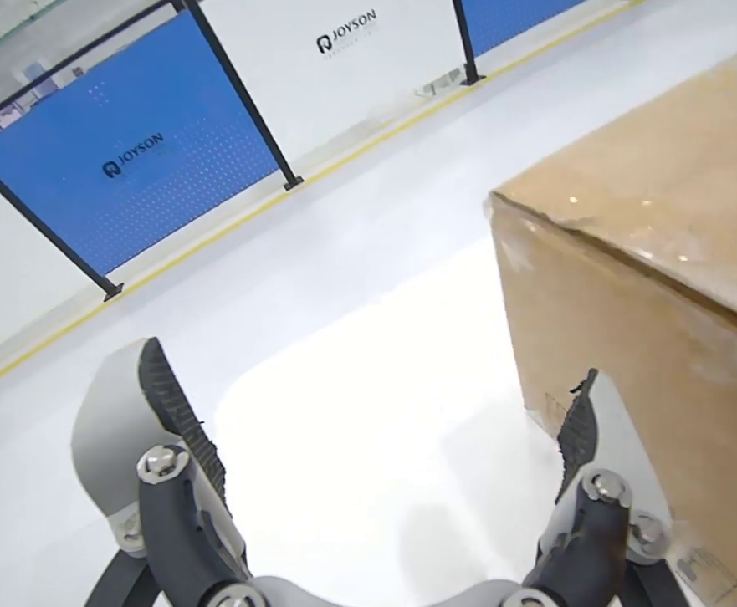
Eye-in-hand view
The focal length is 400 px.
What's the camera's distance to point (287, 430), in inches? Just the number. 49.1
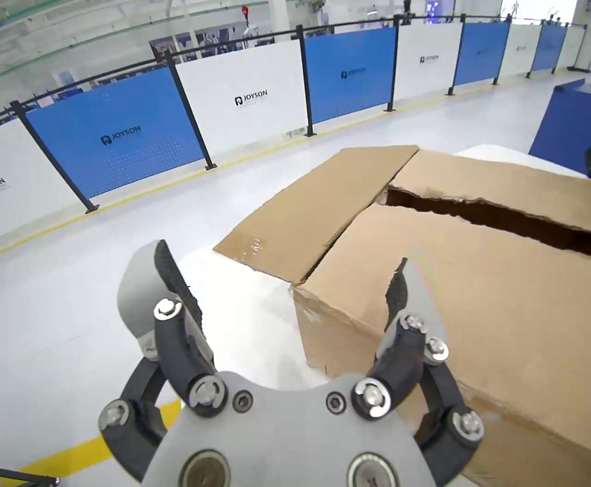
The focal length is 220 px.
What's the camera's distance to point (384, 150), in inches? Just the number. 13.5
